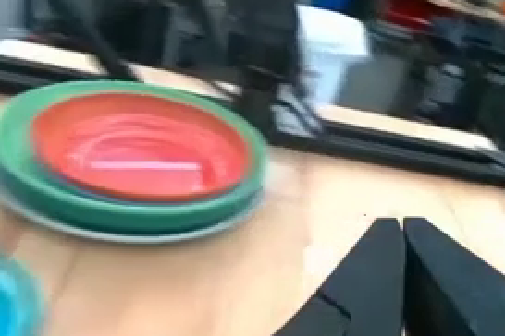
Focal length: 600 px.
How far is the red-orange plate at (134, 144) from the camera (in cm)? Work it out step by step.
Real span: about 19.1 cm
Edges: (34, 146), (248, 146)
Span in pixels = 248 - 34 = 214 px
Distance from the camera = focal length * real span / span in pixels = 600 * 19.1 / 214 = 53.6 cm
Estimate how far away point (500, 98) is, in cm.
298.6
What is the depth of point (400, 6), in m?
3.56
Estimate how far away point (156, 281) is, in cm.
45.9
